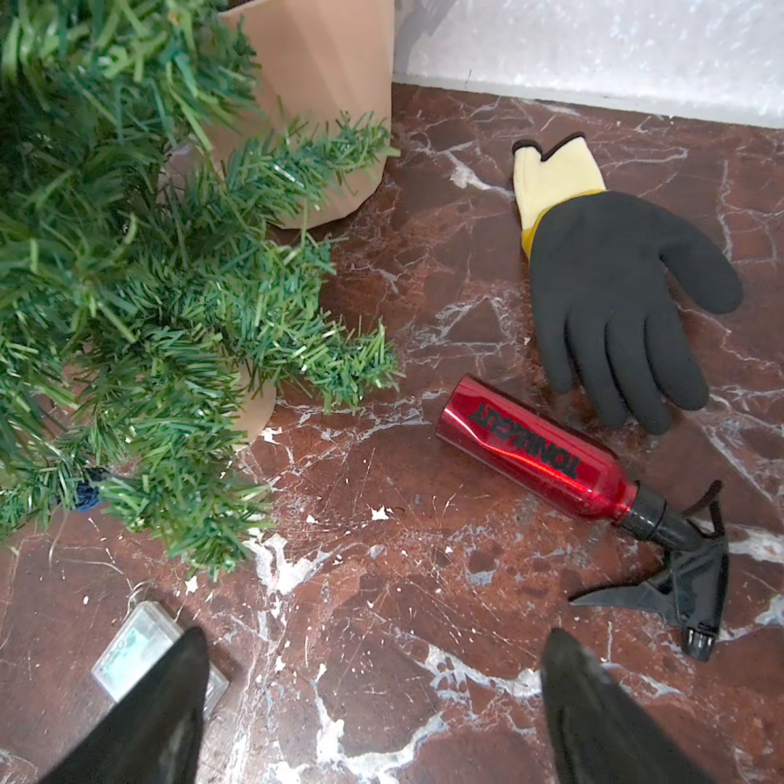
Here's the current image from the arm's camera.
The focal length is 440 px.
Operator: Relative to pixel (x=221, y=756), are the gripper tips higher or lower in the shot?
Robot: Higher.
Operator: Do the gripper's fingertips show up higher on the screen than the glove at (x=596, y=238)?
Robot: No.
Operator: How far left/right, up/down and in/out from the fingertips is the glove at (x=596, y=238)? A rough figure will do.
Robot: Right 7 inches, up 2 inches and forward 11 inches.
